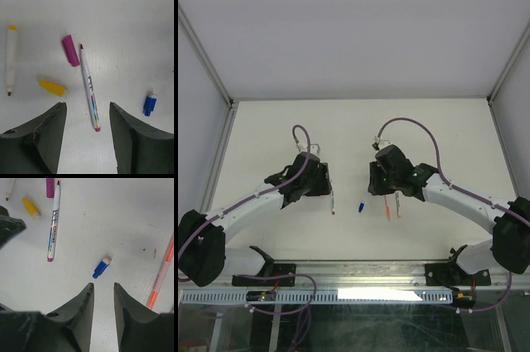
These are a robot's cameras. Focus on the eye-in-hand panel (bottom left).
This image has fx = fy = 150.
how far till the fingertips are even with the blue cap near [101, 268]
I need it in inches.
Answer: 2.9 in along the approach axis.
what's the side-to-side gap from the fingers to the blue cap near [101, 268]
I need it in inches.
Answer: Approximately 0.2 in left.
